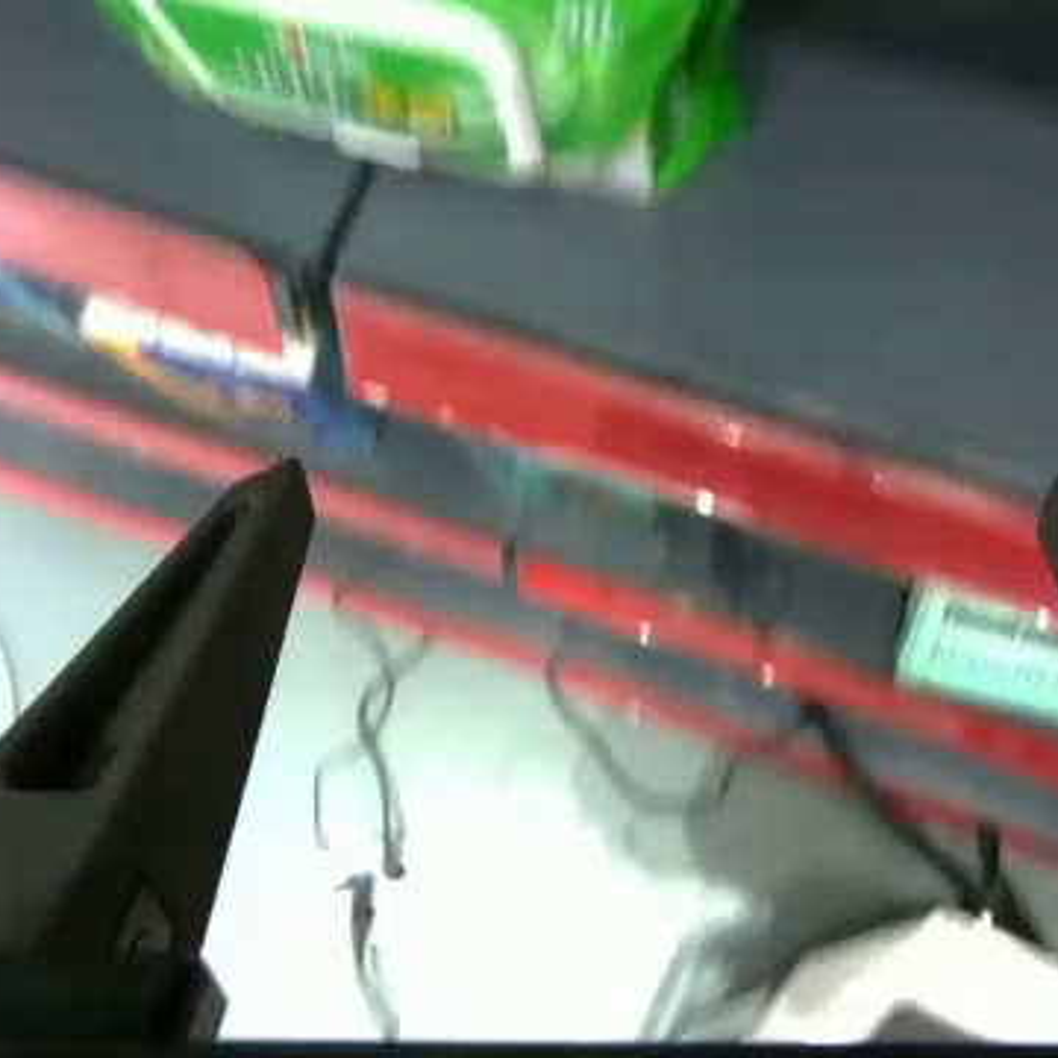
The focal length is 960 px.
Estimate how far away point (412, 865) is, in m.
1.136
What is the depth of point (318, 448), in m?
0.649
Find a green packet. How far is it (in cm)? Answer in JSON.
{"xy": [568, 92], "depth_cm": 25.4}
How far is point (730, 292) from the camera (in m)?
0.302
